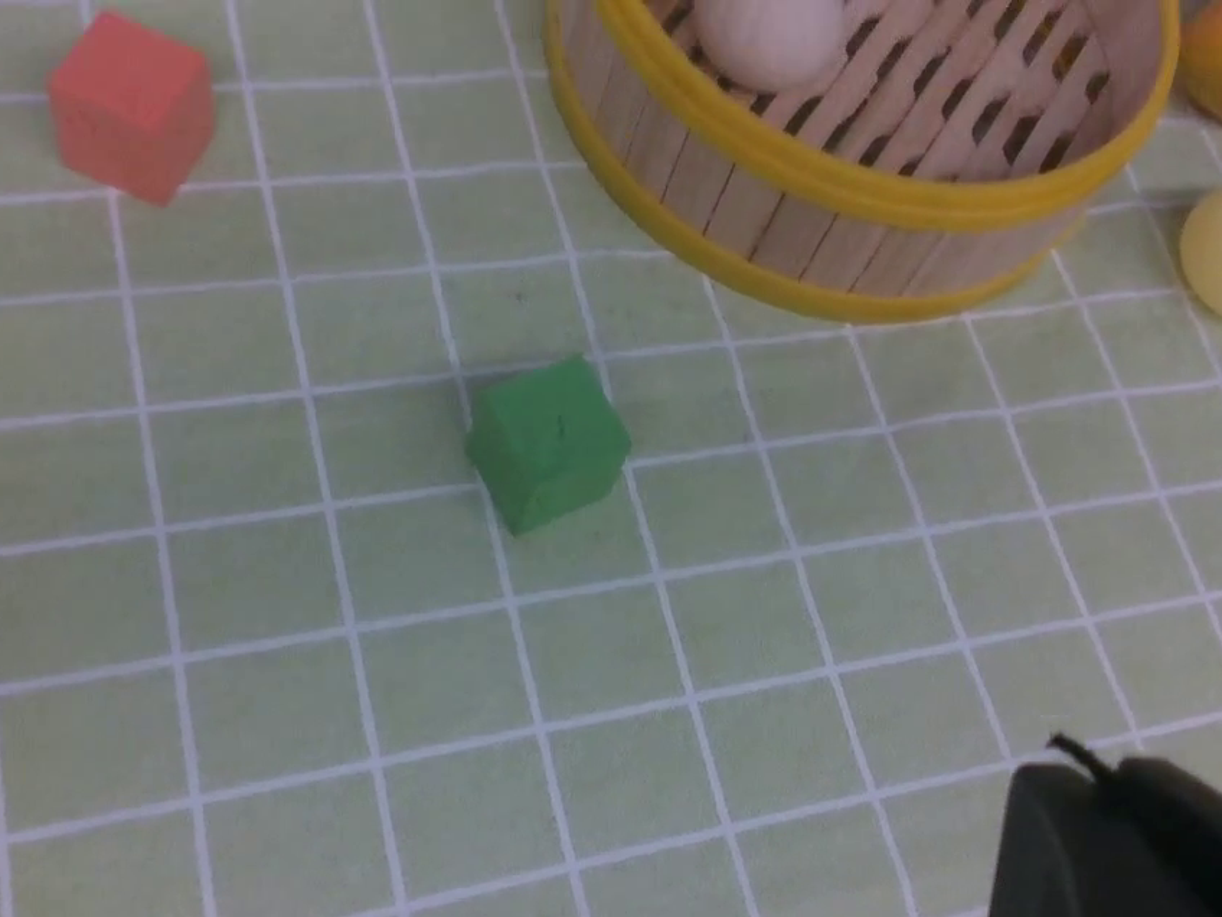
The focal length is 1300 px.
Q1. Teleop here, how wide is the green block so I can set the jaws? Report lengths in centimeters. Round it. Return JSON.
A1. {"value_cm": 5}

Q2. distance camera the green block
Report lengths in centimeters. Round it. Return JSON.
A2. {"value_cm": 38}

